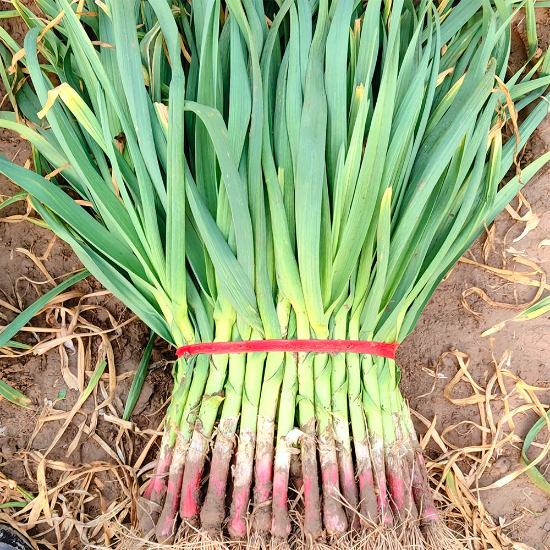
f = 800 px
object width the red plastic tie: 1.1 cm
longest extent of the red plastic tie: 21.0 cm
